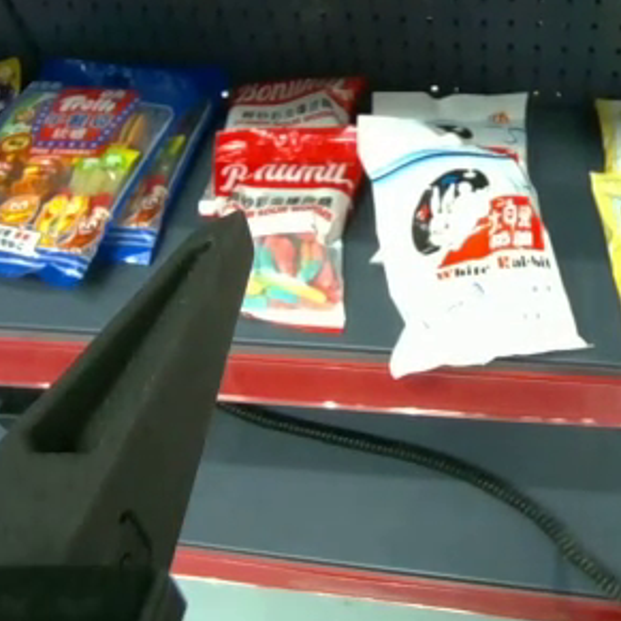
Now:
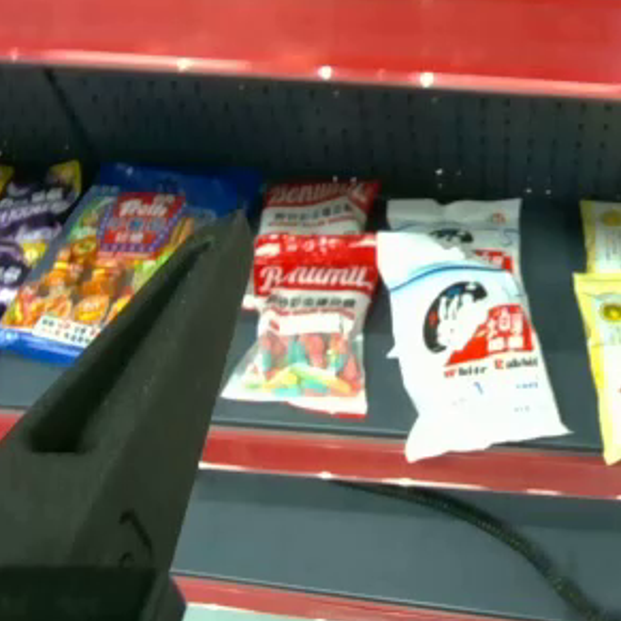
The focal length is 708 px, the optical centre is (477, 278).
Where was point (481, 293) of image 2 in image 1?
[481, 182]
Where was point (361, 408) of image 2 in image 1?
[338, 322]
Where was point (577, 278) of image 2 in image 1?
[594, 178]
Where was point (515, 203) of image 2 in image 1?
[520, 100]
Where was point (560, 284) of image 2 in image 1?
[574, 186]
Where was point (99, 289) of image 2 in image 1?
[29, 188]
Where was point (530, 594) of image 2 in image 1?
[539, 561]
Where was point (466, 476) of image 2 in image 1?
[463, 403]
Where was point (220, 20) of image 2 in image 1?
out of view
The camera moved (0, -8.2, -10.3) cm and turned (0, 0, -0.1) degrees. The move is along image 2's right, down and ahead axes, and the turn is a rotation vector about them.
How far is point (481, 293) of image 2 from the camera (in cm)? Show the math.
Match in image 1: (481, 182)
Lens distortion: small
With the camera's turn undone = (481, 182) rotated by (0, 0, 0.1) degrees = (481, 182)
Disparity in y = 182 - 293 = -111 px
Pixels from centre = 182 - 278 = -96 px
Depth = (focal length × move down - pixels from centre × move ahead) / disparity = (708 × (-8.2) - (-96) × (-10.3)) / (-111) = (-5805.6 - 988.8) / (-111) = -6794.4 / (-111) = 61.2 cm
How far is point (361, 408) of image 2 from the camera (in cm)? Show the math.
Match in image 1: (338, 322)
Lens distortion: small
With the camera's turn undone = (338, 322) rotated by (0, 0, 0.1) degrees = (338, 322)
Disparity in y = 322 - 408 = -86 px
Pixels from centre = 322 - 278 = 44 px
Depth = (focal length × move down - pixels from centre × move ahead) / disparity = (708 × (-8.2) - 44 × (-10.3)) / (-86) = (-5805.6 - (-453.2)) / (-86) = -5352.4 / (-86) = 62.2 cm
